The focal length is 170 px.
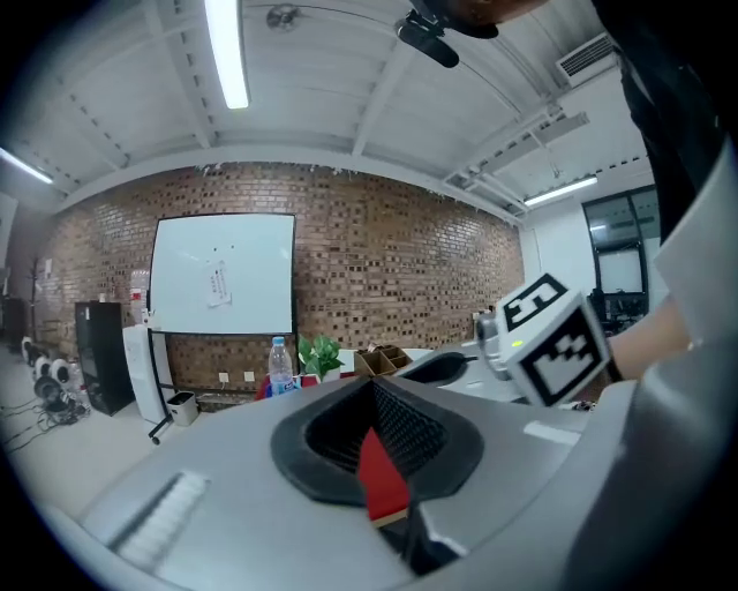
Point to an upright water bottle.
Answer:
(277, 365)

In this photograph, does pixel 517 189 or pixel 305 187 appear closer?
pixel 305 187

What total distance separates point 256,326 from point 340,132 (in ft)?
7.196

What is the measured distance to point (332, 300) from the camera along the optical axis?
1608 millimetres

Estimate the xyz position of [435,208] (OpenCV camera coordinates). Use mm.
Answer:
(874, -1128, 2090)

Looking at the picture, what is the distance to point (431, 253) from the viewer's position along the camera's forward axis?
2015mm

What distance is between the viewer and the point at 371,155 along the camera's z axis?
1.936 meters

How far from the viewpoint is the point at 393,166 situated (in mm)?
1871

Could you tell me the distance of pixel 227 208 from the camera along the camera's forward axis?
1292 mm

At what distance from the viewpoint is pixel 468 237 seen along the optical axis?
226.6 centimetres

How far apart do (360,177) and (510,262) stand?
2.908 m

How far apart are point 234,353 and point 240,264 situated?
851mm

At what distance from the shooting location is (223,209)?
1.276m

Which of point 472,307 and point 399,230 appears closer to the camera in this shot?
point 399,230

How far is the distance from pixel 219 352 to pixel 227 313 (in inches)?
23.13

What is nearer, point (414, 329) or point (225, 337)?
point (225, 337)

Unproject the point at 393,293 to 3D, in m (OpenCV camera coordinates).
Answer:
(0.259, 0.004, 1.819)

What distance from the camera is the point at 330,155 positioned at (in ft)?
5.370
